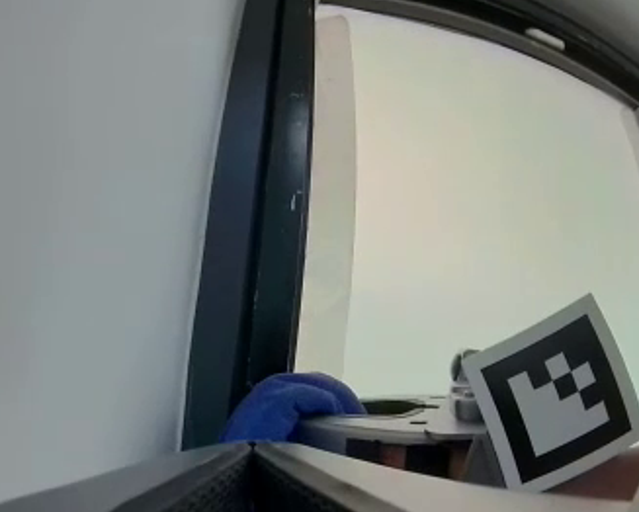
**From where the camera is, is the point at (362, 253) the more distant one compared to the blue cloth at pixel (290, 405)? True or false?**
true

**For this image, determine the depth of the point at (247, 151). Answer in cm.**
about 23.2 cm

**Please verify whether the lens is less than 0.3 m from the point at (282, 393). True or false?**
true

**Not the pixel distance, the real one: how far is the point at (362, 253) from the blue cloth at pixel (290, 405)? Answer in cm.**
about 22.0 cm

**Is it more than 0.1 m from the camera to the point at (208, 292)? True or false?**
true

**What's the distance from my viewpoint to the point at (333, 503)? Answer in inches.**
about 2.4 in

